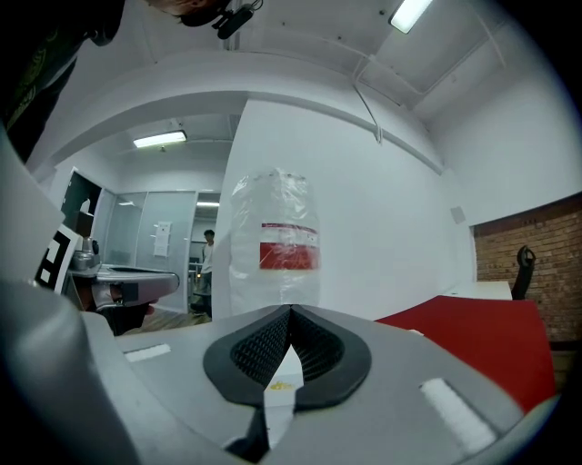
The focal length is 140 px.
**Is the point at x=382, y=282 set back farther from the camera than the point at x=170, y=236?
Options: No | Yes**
No

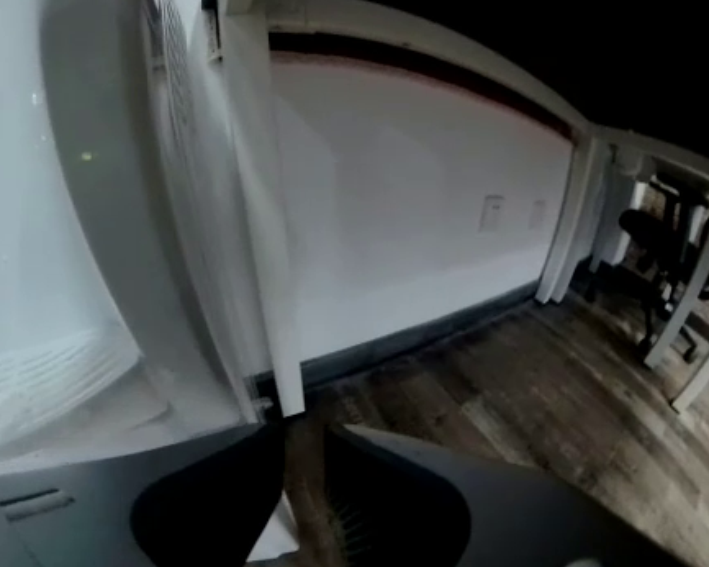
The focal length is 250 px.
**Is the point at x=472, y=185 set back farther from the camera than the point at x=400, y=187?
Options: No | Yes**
Yes

